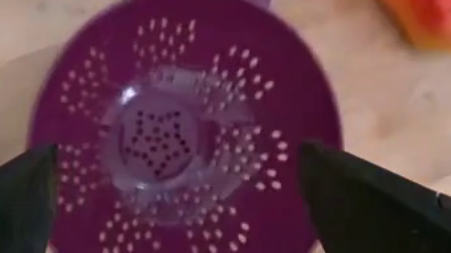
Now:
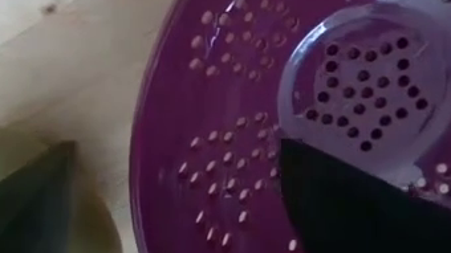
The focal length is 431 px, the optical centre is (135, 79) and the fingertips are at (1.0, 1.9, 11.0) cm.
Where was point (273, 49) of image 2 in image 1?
[105, 106]
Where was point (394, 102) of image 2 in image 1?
[172, 147]
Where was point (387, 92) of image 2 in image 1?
[169, 141]
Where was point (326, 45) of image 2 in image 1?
[137, 109]
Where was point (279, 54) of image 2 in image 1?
[108, 110]
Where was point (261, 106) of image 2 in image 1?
[99, 140]
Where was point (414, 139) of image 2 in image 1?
[182, 170]
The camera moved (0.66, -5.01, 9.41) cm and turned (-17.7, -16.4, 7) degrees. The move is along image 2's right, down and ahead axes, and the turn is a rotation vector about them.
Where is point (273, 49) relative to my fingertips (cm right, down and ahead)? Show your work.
Match in image 1: (105, 106)
Lens distortion: small
With the camera's turn undone = (105, 106) rotated by (17.7, 16.4, -7) degrees = (227, -35)
Shift in y = -35 - 49 = -84 px
Pixels from centre = -35 - 79 = -114 px
Depth = (focal length * move down - pixels from centre * move ahead) / shift = (431 * (-5.01) - (-114) * 9.41) / (-84) = (-2159.31 - (-1072.74)) / (-84) = -1086.57 / (-84) = 12.9 cm
Right of the camera = (x - centre x) * depth / focal length = (273 - 135) * 12.9 / 431 = 4.1 cm
Down from the camera = (y - centre y) * depth / focal length = (49 - 79) * 12.9 / 431 = -0.9 cm
From the fingertips = (right, down, depth) - fingertips = (4.1, -0.9, 12.9) - (1.0, 1.9, 11.0) = (3.1, -2.8, 1.9) cm
Between the fingers? no
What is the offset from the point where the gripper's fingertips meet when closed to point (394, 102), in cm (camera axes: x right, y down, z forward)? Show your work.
Match in image 1: (172, 147)
Lens distortion: small
With the camera's turn undone = (172, 147) rotated by (17.7, 16.4, -7) degrees = (304, -1)
Shift in y = -1 - 102 = -103 px
Pixels from centre = -1 - 79 = -80 px
Depth = (focal length * move down - pixels from centre * move ahead) / shift = (431 * (-5.01) - (-80) * 9.41) / (-103) = (-2159.31 - (-752.8)) / (-103) = -1406.51 / (-103) = 13.7 cm
Right of the camera = (x - centre x) * depth / focal length = (394 - 135) * 13.7 / 431 = 8.2 cm
Down from the camera = (y - centre y) * depth / focal length = (102 - 79) * 13.7 / 431 = 0.7 cm
From the fingertips = (right, down, depth) - fingertips = (8.2, 0.7, 13.7) - (1.0, 1.9, 11.0) = (7.2, -1.2, 2.7) cm
Between the fingers? no
